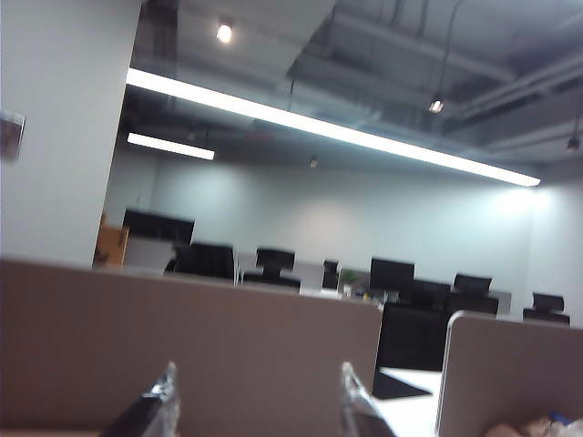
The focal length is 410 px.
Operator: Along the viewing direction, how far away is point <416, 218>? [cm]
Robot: 601.0 cm
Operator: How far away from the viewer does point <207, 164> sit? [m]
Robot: 6.270 m
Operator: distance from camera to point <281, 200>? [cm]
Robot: 618.2 cm
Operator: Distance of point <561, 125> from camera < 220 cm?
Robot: No
